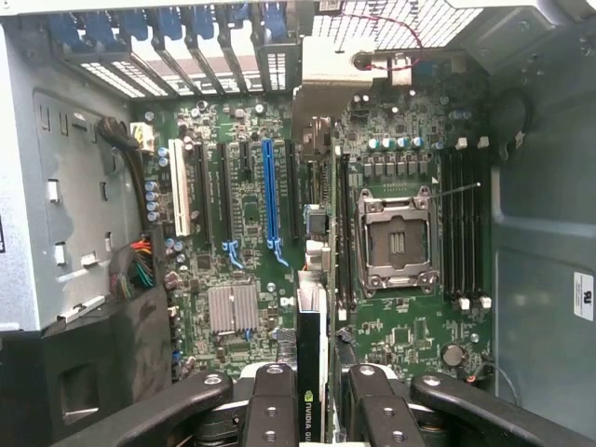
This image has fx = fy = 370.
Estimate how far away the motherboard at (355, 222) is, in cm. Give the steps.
Actual size: about 30.4 cm
Endpoints: (163, 231), (488, 217)
Apparent size = sqrt((488 - 163)^2 + (231 - 217)^2) = 325 px
Distance from the camera = focal length * actual size / apparent size = 370 * 30.4 / 325 = 34.6 cm
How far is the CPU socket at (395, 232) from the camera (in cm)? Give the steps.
Actual size: about 8.4 cm
Endpoints: (394, 198), (398, 287)
Apparent size = sqrt((398 - 394)^2 + (287 - 198)^2) = 89 px
Distance from the camera = focal length * actual size / apparent size = 370 * 8.4 / 89 = 34.9 cm
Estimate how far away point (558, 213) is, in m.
0.263
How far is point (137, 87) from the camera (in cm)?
29.2
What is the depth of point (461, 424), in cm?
9.2
